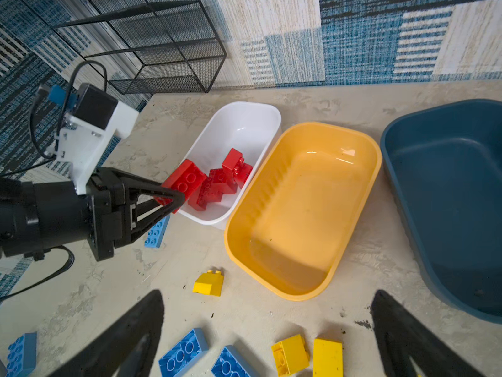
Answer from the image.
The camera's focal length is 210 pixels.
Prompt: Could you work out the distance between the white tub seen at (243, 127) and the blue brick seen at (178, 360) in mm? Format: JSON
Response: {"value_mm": 408}

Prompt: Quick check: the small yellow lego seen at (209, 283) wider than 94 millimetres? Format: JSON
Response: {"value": false}

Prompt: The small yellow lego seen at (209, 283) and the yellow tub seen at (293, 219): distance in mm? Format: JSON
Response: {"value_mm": 159}

